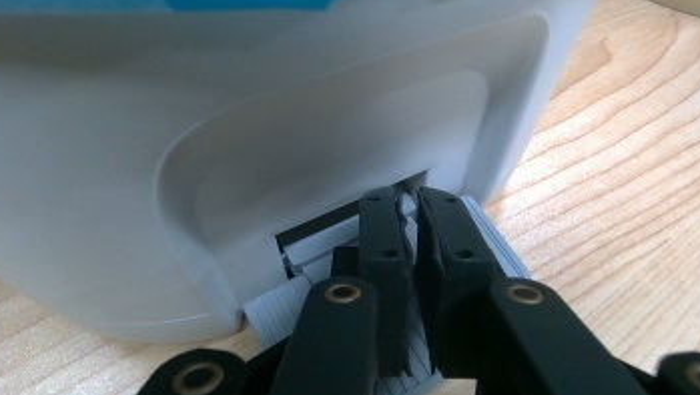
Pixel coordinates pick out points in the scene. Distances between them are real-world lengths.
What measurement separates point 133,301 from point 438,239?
56 millimetres

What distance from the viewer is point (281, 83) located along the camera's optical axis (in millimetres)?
56

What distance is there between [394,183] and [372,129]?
23 millimetres

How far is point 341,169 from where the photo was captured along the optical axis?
0.259 ft

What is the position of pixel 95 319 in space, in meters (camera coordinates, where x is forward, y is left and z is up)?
(0.084, 0.048, -0.023)

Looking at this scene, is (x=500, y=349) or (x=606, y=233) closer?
(x=500, y=349)

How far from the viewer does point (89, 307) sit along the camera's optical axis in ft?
0.26

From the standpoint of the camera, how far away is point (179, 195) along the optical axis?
0.205 ft

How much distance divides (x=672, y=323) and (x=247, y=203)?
0.384 ft

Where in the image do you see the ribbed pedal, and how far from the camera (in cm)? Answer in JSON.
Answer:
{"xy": [275, 311], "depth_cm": 9.2}

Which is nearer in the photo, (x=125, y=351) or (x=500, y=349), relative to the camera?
(x=500, y=349)

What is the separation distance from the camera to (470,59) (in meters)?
0.07

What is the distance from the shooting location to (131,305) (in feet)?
0.26

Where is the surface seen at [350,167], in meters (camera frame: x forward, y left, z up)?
(0.080, 0.000, 0.006)

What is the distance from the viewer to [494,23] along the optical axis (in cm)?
6.7

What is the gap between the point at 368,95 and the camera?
0.07 meters

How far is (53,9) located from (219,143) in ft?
0.08

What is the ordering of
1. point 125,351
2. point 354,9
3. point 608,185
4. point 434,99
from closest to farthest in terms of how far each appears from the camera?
point 354,9 < point 434,99 < point 125,351 < point 608,185

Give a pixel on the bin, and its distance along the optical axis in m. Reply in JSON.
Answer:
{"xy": [141, 141], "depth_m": 0.052}
